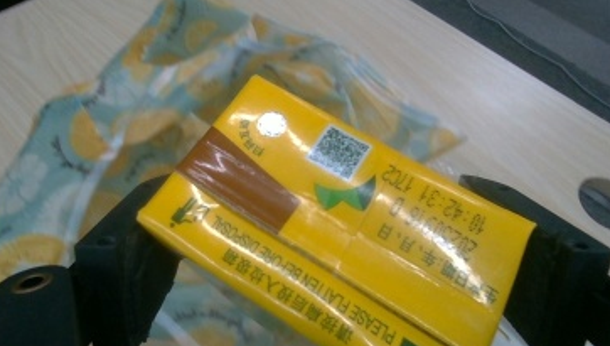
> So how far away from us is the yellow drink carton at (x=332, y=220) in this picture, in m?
That's 0.071 meters.
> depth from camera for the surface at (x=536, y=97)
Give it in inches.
I'd estimate 14.7 inches.
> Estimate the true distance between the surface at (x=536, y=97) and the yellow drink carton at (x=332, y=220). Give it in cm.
About 38.6 centimeters apart.
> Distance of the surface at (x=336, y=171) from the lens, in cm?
Approximately 7.5 centimeters.
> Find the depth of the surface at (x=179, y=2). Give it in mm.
Roughly 290 millimeters from the viewpoint.
